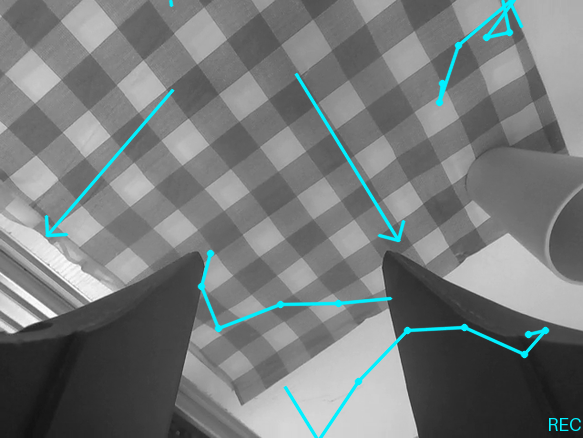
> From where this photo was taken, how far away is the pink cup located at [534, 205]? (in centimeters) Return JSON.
{"value_cm": 25.2}
